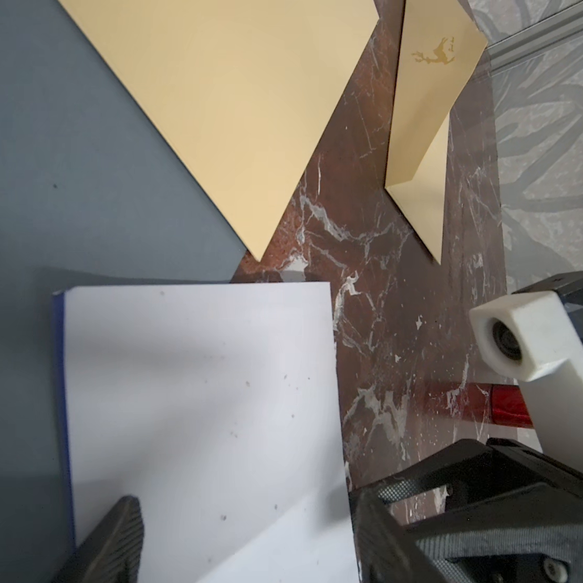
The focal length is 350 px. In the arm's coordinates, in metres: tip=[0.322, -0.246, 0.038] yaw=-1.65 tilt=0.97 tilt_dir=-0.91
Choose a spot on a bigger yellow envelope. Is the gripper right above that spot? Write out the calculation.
Bigger yellow envelope: at (236, 73)
Spot straight below the gripper: (191, 490)
Offset right in the picture ≈ 0.015 m
Offset up in the picture ≈ 0.142 m
Picture right, in the arm's axes = (cos(yaw), sin(yaw)) = (cos(-1.65), sin(-1.65)) = (-0.079, -0.997)
Picture up, in the arm's axes = (-sin(yaw), cos(yaw)) = (0.997, -0.079)
Move = offset right · picture right + offset up · picture up = 0.015 · (-0.079, -0.997) + 0.142 · (0.997, -0.079) = (0.140, -0.026) m
Target = tip + move = (0.322, -0.246) + (0.140, -0.026) = (0.462, -0.272) m
Length of the move = √(0.140² + (-0.026)²) = 0.142 m
Lined up (within 0.02 m)? 0.142 ≥ 0.02, so no
